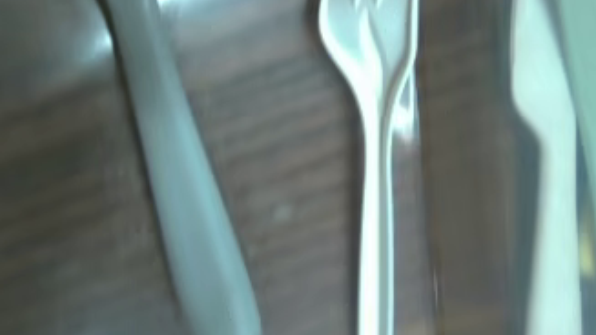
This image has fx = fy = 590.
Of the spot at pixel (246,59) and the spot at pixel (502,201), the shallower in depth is the spot at pixel (246,59).
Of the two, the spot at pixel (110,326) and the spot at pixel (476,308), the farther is the spot at pixel (476,308).
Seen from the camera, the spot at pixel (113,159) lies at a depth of 16.3 centimetres.
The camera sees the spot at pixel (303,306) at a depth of 18.8 centimetres.
